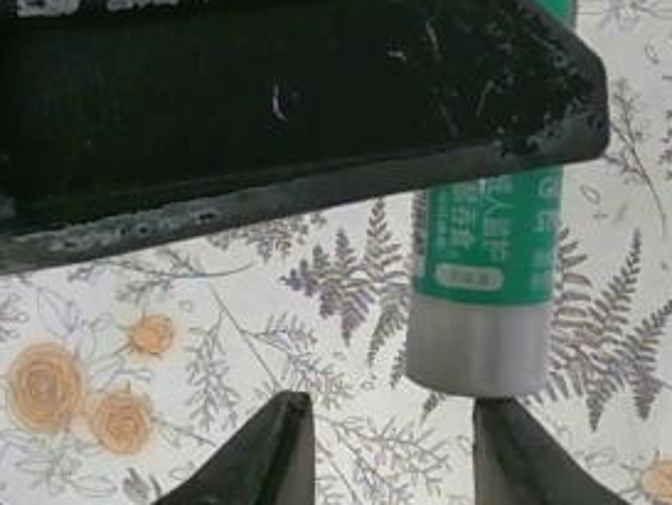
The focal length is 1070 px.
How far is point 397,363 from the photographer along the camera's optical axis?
1.401 feet

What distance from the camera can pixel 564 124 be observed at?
0.415ft

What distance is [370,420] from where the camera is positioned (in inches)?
16.84

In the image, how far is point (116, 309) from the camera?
468 millimetres

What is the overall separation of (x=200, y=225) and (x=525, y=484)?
0.138 ft

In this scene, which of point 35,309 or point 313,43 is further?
point 35,309

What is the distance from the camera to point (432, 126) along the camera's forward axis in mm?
122

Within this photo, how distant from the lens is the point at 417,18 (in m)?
0.120

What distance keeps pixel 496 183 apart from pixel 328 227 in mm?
311

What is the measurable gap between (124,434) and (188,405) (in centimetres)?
3.3

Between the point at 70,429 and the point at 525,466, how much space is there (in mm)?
387

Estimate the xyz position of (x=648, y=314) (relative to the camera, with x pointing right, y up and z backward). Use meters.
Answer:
(0.119, -0.023, -0.399)

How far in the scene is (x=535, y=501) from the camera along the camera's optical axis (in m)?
0.100

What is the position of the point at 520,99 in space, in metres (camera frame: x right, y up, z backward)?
(0.022, 0.018, -0.124)

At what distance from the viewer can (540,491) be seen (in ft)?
0.334

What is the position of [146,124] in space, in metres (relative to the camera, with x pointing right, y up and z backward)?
(-0.019, 0.013, -0.111)

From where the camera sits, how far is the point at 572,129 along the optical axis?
127 millimetres

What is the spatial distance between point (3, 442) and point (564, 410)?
248 mm

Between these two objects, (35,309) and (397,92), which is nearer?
(397,92)
